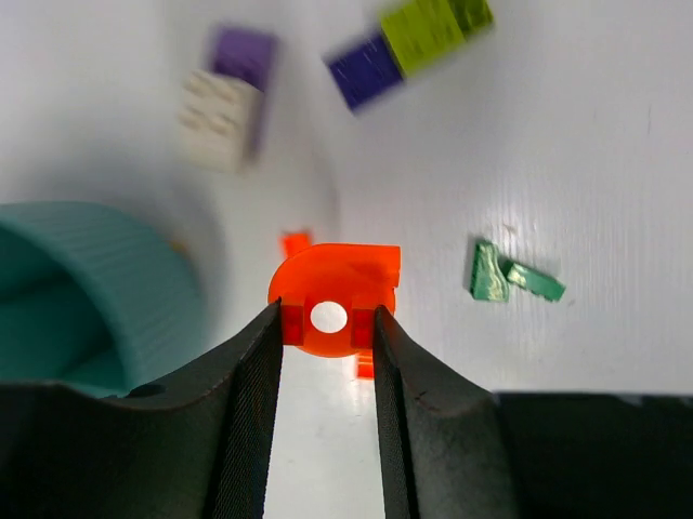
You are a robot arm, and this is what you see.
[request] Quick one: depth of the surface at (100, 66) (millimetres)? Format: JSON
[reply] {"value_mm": 244}
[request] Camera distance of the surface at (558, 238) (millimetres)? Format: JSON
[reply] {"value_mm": 239}
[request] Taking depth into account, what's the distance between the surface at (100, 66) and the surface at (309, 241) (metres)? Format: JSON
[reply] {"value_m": 0.158}
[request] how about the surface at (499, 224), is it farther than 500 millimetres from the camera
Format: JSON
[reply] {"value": false}
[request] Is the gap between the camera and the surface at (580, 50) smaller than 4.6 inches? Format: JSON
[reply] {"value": false}
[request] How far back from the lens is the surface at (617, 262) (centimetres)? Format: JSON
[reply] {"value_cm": 23.8}
